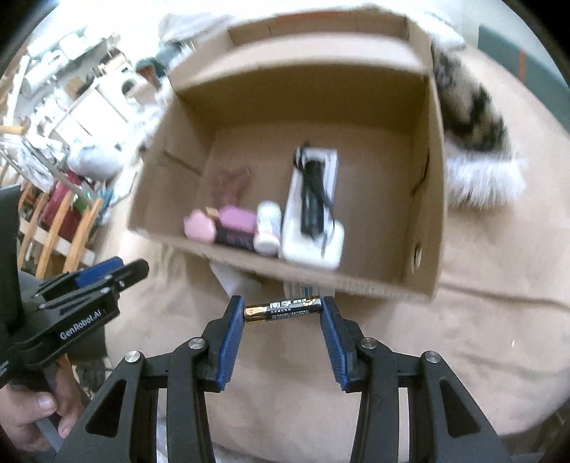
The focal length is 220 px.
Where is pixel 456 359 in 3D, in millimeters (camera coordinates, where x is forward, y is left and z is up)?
(141, -167, -109)

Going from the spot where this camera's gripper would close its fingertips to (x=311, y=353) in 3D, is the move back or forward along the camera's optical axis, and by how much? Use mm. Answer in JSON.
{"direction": "forward", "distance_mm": 56}

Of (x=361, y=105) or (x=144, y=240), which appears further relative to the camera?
(x=144, y=240)

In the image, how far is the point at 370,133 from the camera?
0.715 feet

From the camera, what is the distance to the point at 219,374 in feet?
0.210

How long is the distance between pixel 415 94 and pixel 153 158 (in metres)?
0.280

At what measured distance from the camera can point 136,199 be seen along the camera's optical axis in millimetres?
196

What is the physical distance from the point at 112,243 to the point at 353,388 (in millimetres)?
1504

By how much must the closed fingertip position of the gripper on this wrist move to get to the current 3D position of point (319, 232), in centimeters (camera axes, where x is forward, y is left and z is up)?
(4.7, -2.7, 4.9)

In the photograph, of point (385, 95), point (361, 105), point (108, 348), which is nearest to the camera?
point (385, 95)

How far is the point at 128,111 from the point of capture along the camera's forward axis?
182.1cm

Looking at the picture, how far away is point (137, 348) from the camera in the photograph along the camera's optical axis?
0.225 m

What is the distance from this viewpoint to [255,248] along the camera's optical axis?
0.705ft

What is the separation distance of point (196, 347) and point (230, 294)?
124mm

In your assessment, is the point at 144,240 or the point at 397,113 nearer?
the point at 397,113

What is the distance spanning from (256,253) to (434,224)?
173 mm

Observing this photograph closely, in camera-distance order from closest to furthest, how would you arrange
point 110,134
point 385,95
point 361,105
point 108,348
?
point 385,95
point 361,105
point 108,348
point 110,134

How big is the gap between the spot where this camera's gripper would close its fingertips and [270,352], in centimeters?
9.3

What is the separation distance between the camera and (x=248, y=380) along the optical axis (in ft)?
0.608

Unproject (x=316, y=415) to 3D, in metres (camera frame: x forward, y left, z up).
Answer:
(0.157, -0.030, -0.156)

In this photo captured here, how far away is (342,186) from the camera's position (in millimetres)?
223

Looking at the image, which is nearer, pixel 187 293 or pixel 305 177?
pixel 305 177

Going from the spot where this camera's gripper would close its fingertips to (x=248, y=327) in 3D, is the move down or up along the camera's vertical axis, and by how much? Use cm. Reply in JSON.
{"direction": "down", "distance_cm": 4.4}

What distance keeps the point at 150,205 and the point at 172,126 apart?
0.101 m

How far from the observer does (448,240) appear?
0.189 metres

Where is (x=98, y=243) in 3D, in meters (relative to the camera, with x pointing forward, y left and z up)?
(1.141, 1.313, 0.027)

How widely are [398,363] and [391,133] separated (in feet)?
0.794
